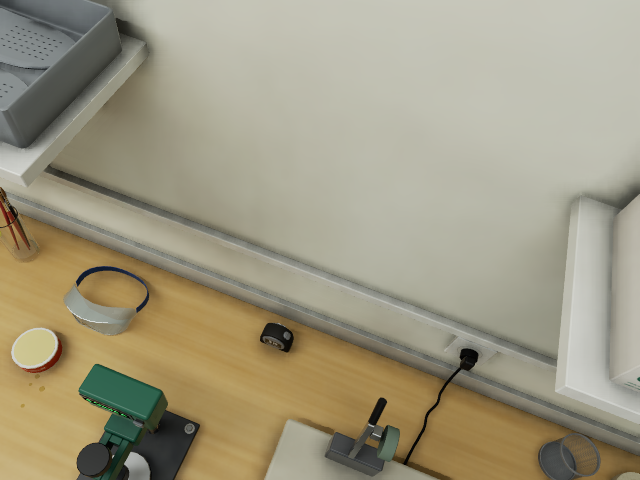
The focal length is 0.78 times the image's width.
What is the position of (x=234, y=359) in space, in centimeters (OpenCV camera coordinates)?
(-19.3, 26.9, 113.0)

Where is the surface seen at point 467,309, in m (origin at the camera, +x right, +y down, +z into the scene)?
(0.273, 0.128, 0.926)

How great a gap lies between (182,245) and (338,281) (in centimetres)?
37.7

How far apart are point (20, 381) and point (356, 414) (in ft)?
2.340

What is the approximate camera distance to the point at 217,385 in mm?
1094

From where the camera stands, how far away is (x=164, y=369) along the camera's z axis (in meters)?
1.098

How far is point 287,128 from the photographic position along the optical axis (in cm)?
71.7

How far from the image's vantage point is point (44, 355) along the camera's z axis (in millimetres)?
1047

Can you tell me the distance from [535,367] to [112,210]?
3.126 ft

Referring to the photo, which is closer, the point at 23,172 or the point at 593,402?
the point at 593,402

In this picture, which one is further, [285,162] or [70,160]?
[70,160]

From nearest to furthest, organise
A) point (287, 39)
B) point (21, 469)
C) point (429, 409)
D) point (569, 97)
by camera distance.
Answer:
point (569, 97)
point (287, 39)
point (21, 469)
point (429, 409)

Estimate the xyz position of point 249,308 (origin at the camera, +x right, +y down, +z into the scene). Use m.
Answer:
(-0.169, 0.164, 1.201)

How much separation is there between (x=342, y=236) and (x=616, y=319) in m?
0.457

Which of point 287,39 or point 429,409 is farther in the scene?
point 429,409

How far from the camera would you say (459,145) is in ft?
2.081

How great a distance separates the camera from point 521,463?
1.088m

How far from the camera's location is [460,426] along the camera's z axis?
1.114m

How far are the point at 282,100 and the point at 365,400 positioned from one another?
71.8 cm

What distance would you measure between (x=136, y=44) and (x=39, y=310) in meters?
0.736

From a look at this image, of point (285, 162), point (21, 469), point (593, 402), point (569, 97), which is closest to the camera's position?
point (593, 402)

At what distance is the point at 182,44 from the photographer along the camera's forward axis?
0.661 meters

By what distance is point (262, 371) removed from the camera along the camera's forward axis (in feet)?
3.686
